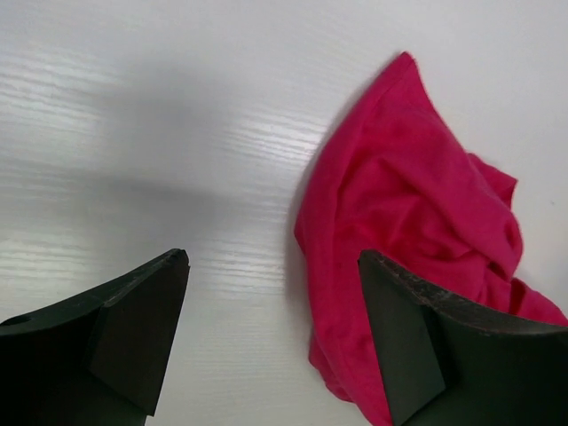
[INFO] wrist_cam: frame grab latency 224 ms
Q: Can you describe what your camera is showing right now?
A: A crumpled red cloth lies on a plain pale surface, with two dark gripper fingers reaching in from the bottom of the view.
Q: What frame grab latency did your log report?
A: The log reported a frame grab latency of 224 ms.
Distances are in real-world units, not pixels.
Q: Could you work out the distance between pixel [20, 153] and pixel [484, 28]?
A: The segment joining pixel [20, 153] and pixel [484, 28] has a length of 0.284 metres.
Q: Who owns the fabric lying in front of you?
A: I can't tell from the photo who owns the fabric.
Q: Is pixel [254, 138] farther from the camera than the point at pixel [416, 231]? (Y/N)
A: N
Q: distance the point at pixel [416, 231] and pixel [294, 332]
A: The segment joining the point at pixel [416, 231] and pixel [294, 332] has a length of 0.106 metres.
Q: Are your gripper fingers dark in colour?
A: Yes, they're black.
